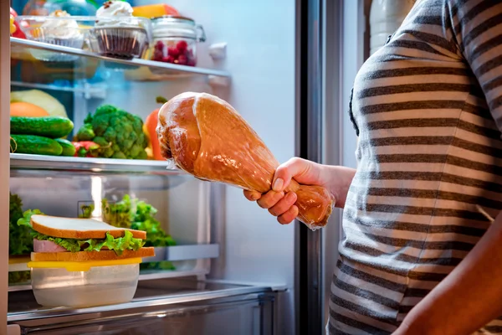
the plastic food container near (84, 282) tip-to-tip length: 0.15 m
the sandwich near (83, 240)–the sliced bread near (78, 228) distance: 0.02 m
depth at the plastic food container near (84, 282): 1.36 m
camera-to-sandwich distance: 1.36 m
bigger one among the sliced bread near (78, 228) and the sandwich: the sandwich
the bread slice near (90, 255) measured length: 0.17 m
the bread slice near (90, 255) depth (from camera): 1.35 m
